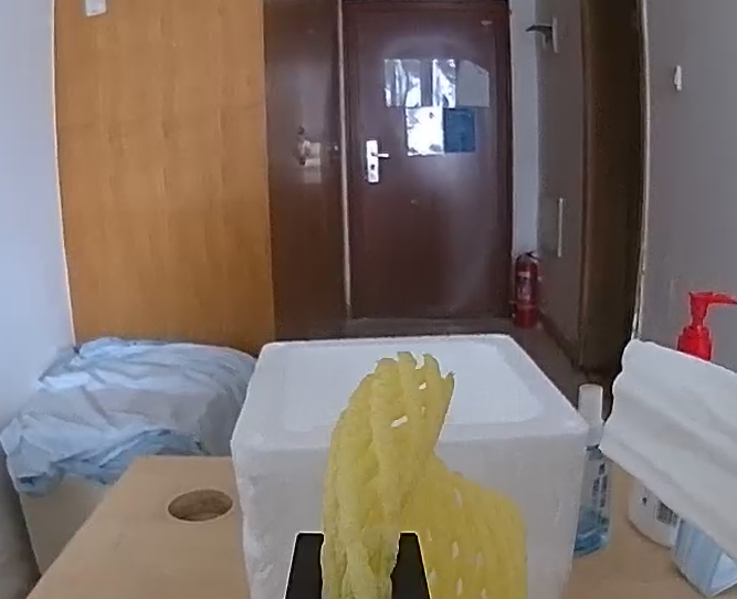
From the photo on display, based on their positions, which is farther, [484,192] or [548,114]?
[484,192]

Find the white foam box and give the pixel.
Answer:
[293,486]

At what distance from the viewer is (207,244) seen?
5.741 feet

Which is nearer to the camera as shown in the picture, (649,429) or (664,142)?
(649,429)

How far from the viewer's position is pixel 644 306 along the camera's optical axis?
2.391m

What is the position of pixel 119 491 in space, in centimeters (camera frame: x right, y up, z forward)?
(-23.6, -17.8, 59.5)

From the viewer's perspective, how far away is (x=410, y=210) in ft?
13.793

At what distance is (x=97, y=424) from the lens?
1371 millimetres

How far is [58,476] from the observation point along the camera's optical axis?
51.99 inches

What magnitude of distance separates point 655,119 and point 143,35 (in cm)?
170.3

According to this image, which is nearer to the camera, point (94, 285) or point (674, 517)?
point (674, 517)

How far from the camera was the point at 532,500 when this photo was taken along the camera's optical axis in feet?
1.034

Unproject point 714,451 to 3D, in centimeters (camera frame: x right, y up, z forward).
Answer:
(10.7, -4.4, 18.7)

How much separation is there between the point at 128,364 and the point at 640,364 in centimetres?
163.6

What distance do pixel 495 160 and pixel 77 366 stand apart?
3.084 meters

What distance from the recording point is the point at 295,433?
0.317 meters

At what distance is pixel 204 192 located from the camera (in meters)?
1.722

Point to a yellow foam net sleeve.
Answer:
(404,494)

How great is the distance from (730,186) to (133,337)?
172.2 cm
